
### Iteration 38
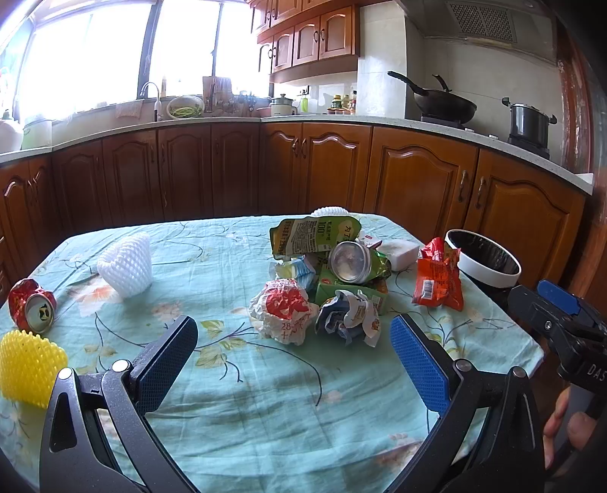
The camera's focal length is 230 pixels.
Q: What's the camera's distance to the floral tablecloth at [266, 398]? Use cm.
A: 15.7
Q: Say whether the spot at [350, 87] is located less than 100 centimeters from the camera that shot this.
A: No
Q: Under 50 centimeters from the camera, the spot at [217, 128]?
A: No

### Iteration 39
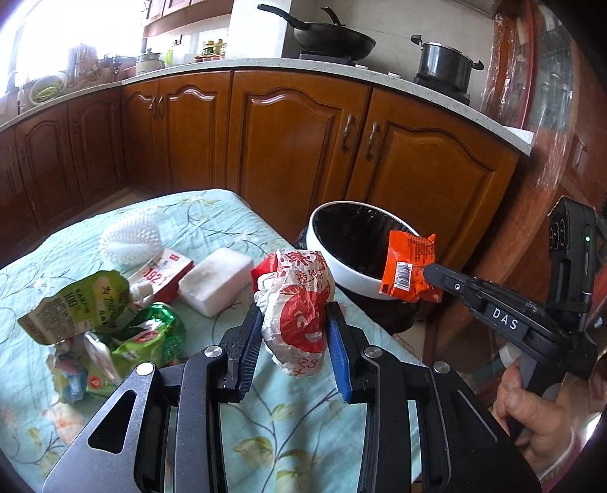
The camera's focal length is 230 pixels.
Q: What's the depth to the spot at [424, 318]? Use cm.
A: 82.3

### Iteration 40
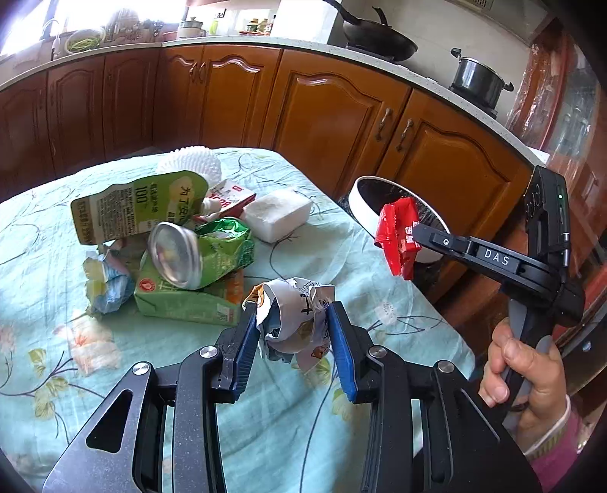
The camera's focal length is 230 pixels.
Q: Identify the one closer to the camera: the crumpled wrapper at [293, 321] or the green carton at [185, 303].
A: crumpled wrapper

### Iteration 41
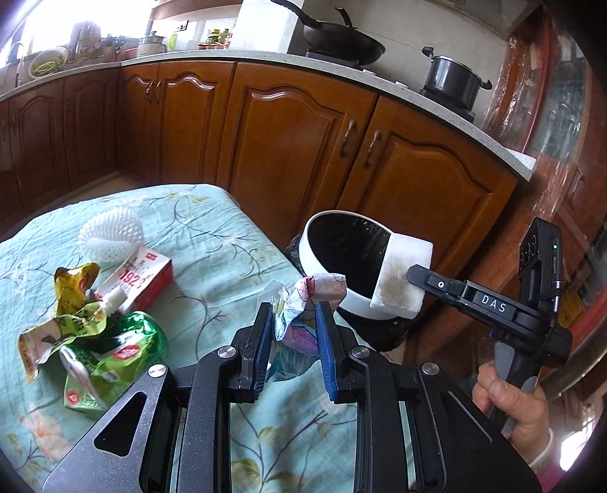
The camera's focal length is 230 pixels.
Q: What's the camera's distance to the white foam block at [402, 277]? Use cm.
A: 21.3

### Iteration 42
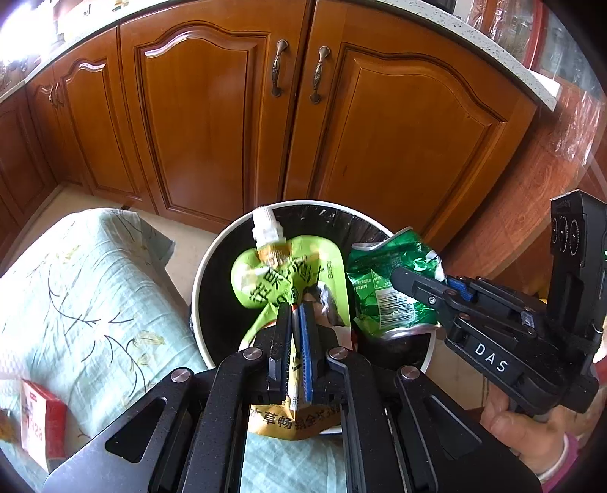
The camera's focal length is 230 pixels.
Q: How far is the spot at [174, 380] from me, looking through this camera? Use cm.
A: 6.1
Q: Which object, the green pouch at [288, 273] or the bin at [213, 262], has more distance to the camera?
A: bin
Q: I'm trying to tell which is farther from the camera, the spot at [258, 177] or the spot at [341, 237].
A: spot at [258, 177]
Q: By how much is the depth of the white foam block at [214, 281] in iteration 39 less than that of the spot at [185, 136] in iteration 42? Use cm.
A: 24.2
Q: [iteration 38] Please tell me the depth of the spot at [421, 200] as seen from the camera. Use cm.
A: 76.0

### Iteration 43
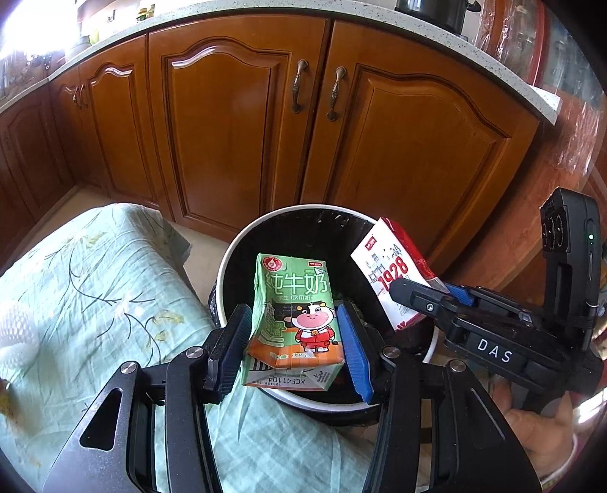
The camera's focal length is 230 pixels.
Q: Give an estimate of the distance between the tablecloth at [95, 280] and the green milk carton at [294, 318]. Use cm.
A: 21.5
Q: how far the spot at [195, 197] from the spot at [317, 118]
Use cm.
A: 44.2
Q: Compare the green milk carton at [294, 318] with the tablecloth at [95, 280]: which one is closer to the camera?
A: green milk carton
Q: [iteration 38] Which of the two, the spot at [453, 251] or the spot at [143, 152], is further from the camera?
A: spot at [143, 152]
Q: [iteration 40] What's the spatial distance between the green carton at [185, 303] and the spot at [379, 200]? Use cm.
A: 40.9
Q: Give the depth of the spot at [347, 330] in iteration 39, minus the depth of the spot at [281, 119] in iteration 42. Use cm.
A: -29.7
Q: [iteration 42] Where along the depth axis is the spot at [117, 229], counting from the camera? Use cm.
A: 22.8
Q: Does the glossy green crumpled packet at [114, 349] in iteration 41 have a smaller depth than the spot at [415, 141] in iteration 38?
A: Yes
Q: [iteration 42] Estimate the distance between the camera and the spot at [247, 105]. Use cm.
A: 38.3
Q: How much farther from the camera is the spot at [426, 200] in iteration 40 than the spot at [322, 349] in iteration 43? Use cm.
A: 51.9
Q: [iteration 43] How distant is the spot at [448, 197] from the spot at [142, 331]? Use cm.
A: 55.7
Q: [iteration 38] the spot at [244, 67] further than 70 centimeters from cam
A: Yes
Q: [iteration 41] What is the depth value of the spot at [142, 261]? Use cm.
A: 20.8
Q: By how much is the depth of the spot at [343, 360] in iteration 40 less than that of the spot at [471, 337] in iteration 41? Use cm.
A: 40.0
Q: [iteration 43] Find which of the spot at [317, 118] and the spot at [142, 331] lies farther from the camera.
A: spot at [317, 118]
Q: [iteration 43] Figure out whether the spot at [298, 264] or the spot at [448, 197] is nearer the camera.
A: spot at [298, 264]
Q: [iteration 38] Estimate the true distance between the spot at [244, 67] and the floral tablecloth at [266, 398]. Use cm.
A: 241.5
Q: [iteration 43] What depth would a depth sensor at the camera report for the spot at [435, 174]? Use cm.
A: 39.3
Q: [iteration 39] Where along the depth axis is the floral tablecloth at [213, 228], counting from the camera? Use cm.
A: 33.7
